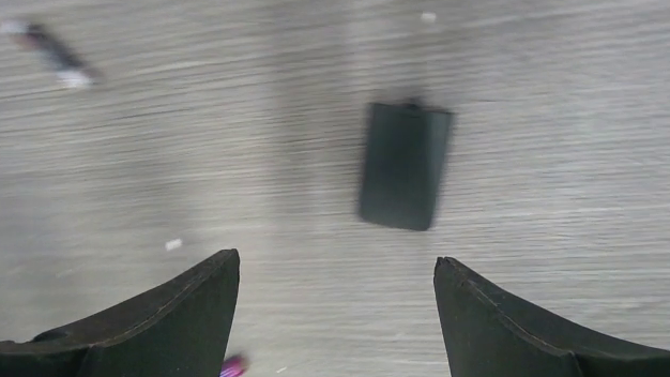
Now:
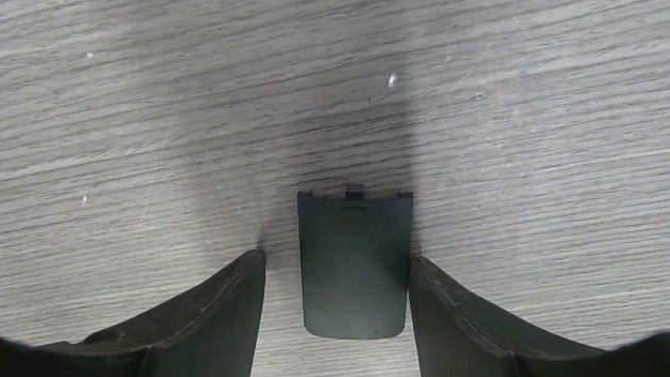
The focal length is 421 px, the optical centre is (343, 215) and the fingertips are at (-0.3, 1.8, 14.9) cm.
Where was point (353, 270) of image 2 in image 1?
[403, 168]
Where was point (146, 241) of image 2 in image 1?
[233, 131]
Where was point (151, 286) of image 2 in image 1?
[229, 169]
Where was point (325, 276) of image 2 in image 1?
[381, 173]
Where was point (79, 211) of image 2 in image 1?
[188, 103]
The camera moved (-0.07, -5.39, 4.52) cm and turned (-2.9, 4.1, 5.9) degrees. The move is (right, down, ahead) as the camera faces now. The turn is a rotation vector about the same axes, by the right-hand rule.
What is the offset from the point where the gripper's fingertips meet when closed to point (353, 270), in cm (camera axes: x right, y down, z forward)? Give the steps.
Match in image 1: (403, 168)
Lens distortion: small
With the camera's turn undone = (403, 168) rotated by (2.9, -4.1, -5.9) degrees = (367, 142)
Parallax in y = 142 − 270 = -128 px
Pixels from centre = 142 − 215 = -73 px
Depth = (focal length × move down − pixels from centre × move ahead) ÷ parallax = (421 × (-5.39) − (-73) × 4.52) ÷ (-128) = (-2269.19 − (-329.96)) ÷ (-128) = -1939.23 ÷ (-128) = 15.2 cm
Right of the camera = (x − centre x) × depth ÷ focal length = (353 − 343) × 15.2 ÷ 421 = 0.4 cm
Down from the camera = (y − centre y) × depth ÷ focal length = (270 − 215) × 15.2 ÷ 421 = 2.0 cm
From the fingertips = (right, down, depth) − fingertips = (0.4, 2.0, 15.2) − (-0.3, 1.8, 14.9) = (0.7, 0.2, 0.3) cm
If I closed now, would that point be between the fingertips? yes
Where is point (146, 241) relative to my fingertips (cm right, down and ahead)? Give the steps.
Match in image 1: (233, 131)
Lens distortion: small
With the camera's turn undone = (233, 131) rotated by (2.9, -4.1, -5.9) degrees = (189, 120)
Parallax in y = 120 − 241 = -121 px
Pixels from centre = 120 − 215 = -95 px
Depth = (focal length × move down − pixels from centre × move ahead) ÷ parallax = (421 × (-5.39) − (-95) × 4.52) ÷ (-121) = (-2269.19 − (-429.4)) ÷ (-121) = -1839.79 ÷ (-121) = 15.2 cm
Right of the camera = (x − centre x) × depth ÷ focal length = (146 − 343) × 15.2 ÷ 421 = -7.1 cm
Down from the camera = (y − centre y) × depth ÷ focal length = (241 − 215) × 15.2 ÷ 421 = 0.9 cm
From the fingertips = (right, down, depth) − fingertips = (-7.1, 0.9, 15.2) − (-0.3, 1.8, 14.9) = (-6.8, -0.9, 0.3) cm
If I closed now, would that point be between the fingertips? no
